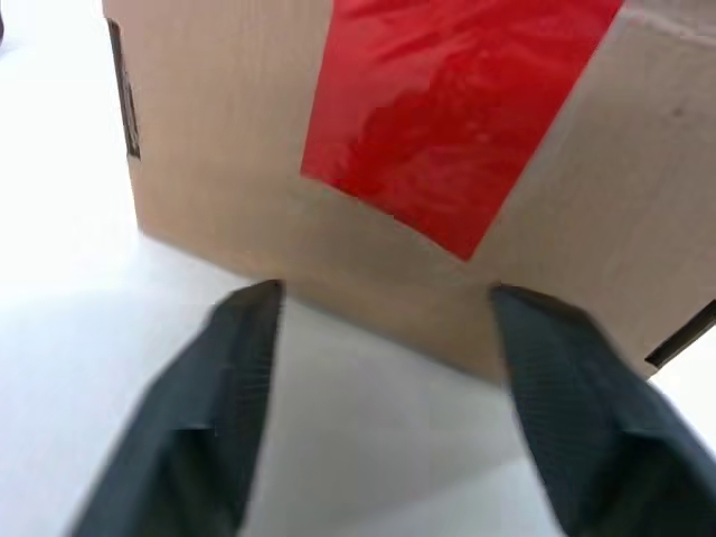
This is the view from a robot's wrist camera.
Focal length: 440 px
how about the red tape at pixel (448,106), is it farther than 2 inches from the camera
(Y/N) Y
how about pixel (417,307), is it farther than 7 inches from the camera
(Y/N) N
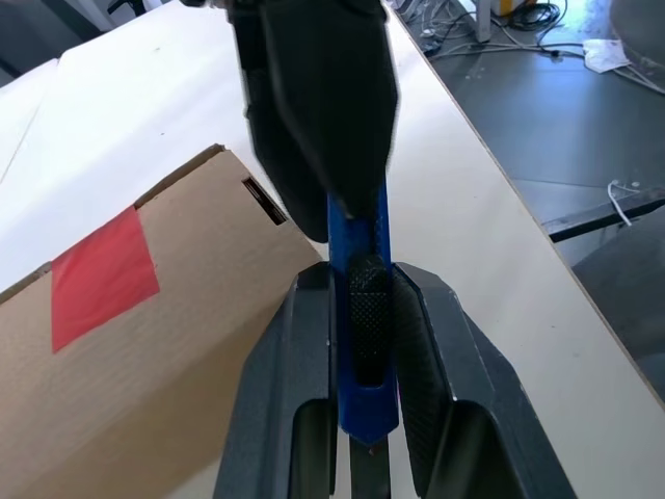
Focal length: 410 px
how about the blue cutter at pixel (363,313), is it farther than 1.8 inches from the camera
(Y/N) Y
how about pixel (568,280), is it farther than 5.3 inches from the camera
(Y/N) Y
